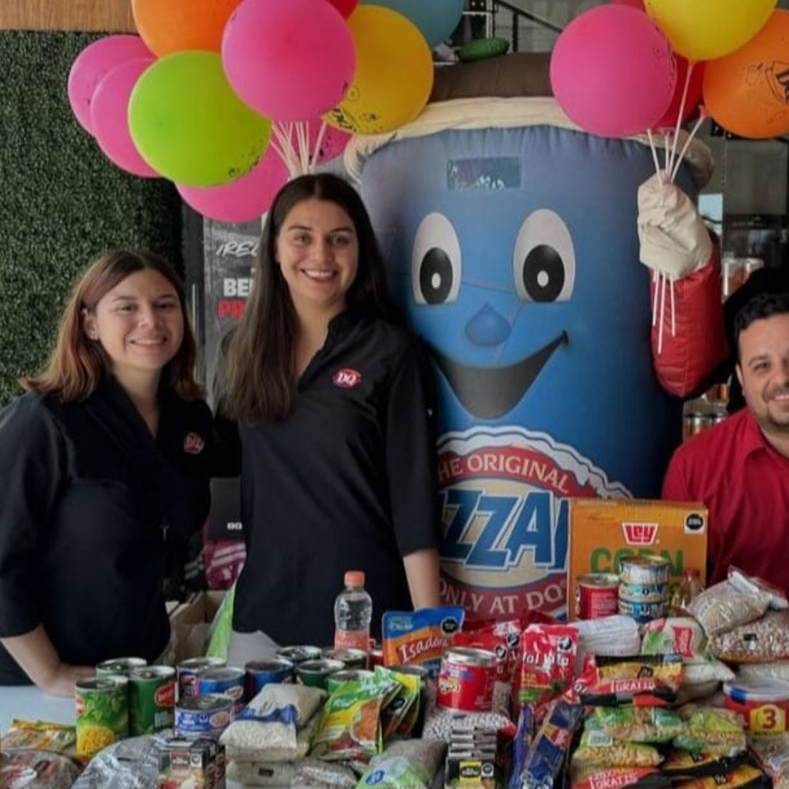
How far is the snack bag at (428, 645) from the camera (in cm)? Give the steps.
Endpoints: (382, 630), (461, 630)
Actual span ≈ 13.5 cm
Span in pixels = 461 - 382 = 79 px
Focal length ≈ 1160 px
Distance from the camera = focal length × actual span / span in pixels = 1160 × 13.5 / 79 = 198.2 cm
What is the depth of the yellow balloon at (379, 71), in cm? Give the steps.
Endpoints: (378, 5), (378, 134)
Actual span ≈ 28.0 cm
Span in pixels = 134 - 5 = 129 px
Distance from the camera = focal length × actual span / span in pixels = 1160 × 28.0 / 129 = 251.8 cm
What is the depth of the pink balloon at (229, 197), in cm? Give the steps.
Endpoints: (186, 204), (284, 163)
Actual span ≈ 27.6 cm
Span in pixels = √((284 - 186)² + (204 - 163)²) = 106 px
Distance from the camera = focal length × actual span / span in pixels = 1160 × 27.6 / 106 = 302.0 cm
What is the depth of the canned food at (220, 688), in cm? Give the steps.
Endpoints: (194, 688), (246, 688)
Actual span ≈ 7.8 cm
Span in pixels = 246 - 194 = 52 px
Distance from the camera = focal length × actual span / span in pixels = 1160 × 7.8 / 52 = 174.0 cm
